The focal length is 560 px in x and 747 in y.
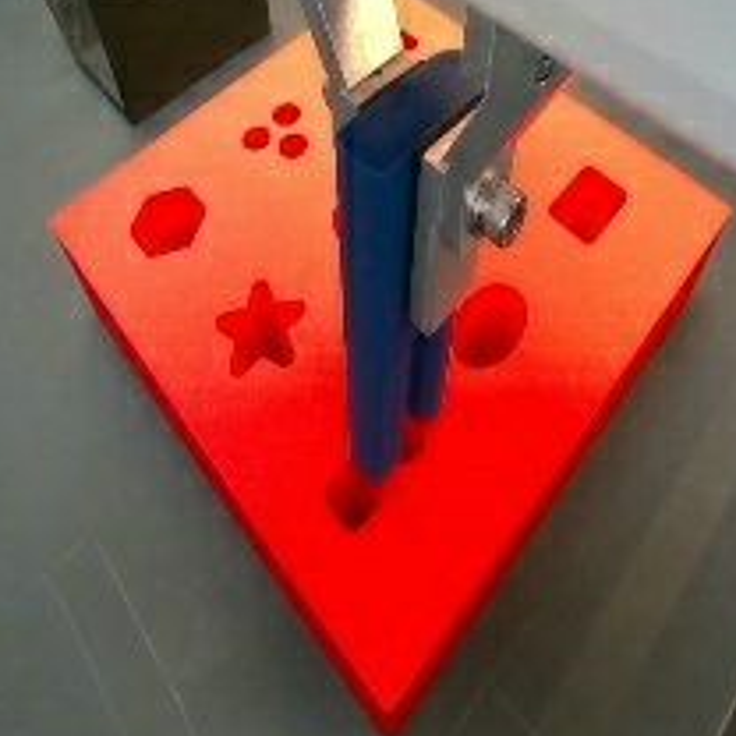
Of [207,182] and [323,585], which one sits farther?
[207,182]

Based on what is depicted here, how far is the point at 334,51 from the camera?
0.389ft

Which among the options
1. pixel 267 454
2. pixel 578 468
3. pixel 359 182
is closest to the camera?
pixel 359 182

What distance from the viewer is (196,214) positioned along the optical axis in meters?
0.271

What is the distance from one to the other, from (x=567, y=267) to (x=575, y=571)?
0.098 meters

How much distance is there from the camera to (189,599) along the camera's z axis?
0.764 feet

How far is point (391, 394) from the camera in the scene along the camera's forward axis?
15.5cm

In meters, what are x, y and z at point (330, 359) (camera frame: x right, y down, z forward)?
(-0.015, -0.003, 0.223)

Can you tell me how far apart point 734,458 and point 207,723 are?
245 mm

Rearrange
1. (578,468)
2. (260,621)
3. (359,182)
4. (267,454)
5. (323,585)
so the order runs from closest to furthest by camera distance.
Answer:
(359,182) → (323,585) → (267,454) → (260,621) → (578,468)

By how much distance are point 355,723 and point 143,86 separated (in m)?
0.322

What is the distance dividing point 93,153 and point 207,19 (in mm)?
102

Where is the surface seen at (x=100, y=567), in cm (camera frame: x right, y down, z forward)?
(-11.7, 6.5, 24.0)

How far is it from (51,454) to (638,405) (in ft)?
0.932

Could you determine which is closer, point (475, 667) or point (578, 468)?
point (475, 667)

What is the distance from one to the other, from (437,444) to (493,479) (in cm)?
2.3

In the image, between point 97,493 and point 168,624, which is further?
point 97,493

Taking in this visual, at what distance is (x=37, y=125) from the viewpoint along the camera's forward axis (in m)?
0.379

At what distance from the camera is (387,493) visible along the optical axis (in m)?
0.197

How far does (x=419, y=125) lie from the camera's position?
11.5cm

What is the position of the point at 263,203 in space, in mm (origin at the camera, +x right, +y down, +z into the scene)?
(-49, -58, 264)

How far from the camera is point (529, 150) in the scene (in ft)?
0.898

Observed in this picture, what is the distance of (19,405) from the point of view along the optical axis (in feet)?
0.915
